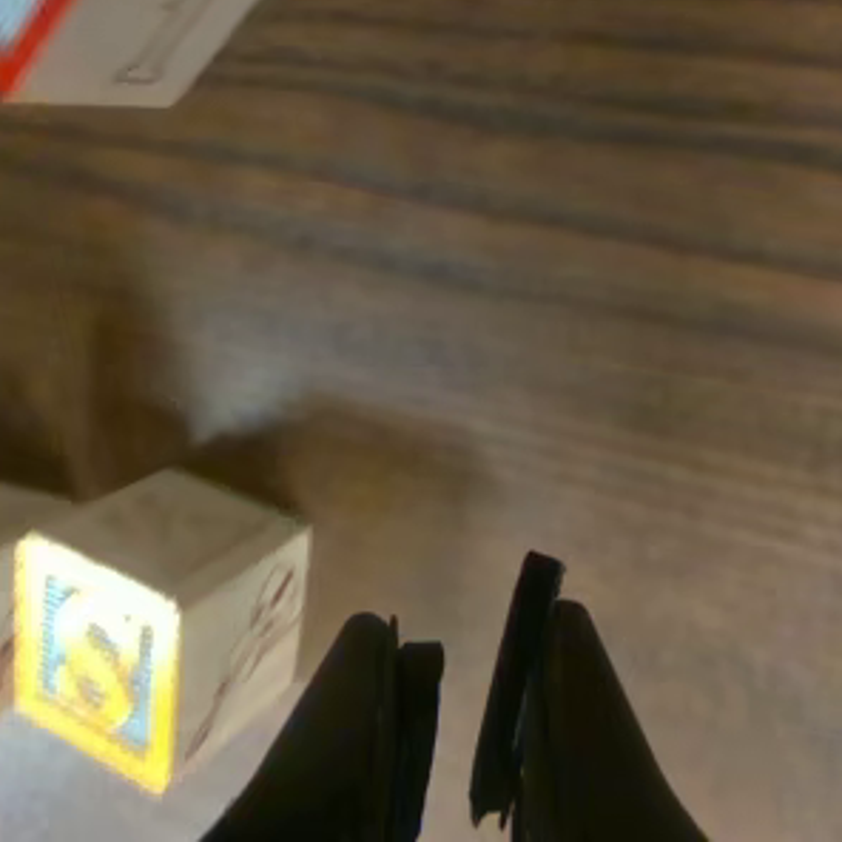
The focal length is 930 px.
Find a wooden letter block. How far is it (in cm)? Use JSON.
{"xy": [157, 581], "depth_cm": 12.6}
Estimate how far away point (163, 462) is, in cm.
16.2
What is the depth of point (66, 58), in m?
0.12
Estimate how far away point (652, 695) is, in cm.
12.6
